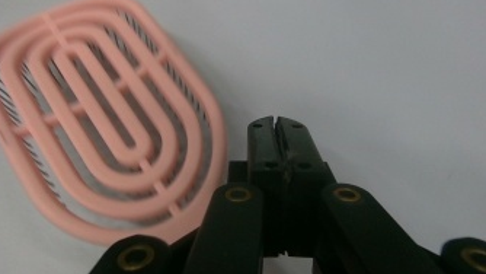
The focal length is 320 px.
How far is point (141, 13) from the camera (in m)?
0.135
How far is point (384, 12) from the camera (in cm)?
19.3
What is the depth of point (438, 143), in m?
0.162
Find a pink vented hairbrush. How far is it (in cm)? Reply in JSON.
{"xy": [102, 75], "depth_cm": 12.6}
